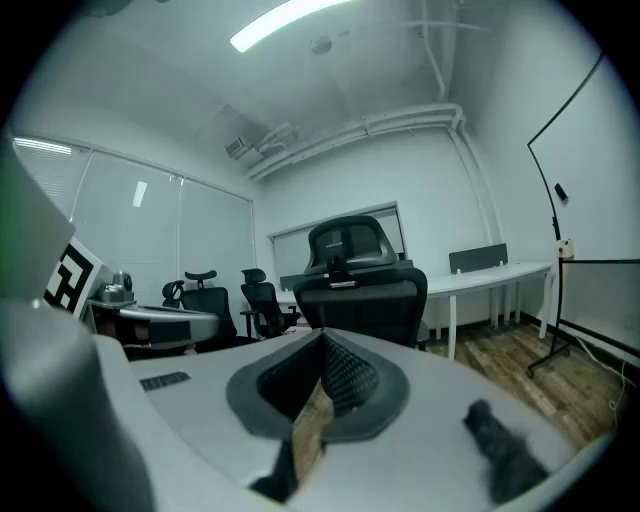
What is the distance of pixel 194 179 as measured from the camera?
161.9 cm

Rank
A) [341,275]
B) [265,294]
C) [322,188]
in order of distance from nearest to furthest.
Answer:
[341,275]
[265,294]
[322,188]

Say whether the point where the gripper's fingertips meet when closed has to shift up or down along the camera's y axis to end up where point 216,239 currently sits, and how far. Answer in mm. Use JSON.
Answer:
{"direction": "up", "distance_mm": 277}

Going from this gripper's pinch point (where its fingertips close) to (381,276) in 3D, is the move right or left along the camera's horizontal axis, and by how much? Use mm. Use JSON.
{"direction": "right", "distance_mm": 193}

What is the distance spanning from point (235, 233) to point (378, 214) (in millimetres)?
2228

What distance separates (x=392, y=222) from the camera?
2076 millimetres

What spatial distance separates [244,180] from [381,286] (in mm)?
2919

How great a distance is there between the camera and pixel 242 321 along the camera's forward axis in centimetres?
200.7

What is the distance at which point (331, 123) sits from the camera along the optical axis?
2.11 metres

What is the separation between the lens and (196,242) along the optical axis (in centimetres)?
162.6

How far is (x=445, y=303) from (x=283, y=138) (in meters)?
3.39

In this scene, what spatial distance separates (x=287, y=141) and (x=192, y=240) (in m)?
2.12

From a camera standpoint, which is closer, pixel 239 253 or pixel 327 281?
pixel 327 281

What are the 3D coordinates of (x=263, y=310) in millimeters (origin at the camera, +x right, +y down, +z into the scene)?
(-738, 690, 1757)

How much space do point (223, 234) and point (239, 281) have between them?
74.4cm

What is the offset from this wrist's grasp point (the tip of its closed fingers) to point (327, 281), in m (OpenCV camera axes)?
(0.024, 0.040, 0.424)

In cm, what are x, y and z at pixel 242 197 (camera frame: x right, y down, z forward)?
(-138.4, -99.9, 234.5)

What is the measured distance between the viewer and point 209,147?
180.0cm

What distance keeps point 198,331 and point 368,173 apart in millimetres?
2463

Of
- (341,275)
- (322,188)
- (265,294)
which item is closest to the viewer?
(341,275)

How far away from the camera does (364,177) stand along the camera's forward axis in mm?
2072

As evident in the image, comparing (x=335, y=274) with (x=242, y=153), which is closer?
(x=335, y=274)

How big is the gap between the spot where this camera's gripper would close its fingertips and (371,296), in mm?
432

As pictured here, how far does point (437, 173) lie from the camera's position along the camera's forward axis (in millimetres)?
1652

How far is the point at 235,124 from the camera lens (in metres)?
1.92

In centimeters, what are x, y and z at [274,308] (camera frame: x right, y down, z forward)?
(-59.3, 65.6, 175.9)
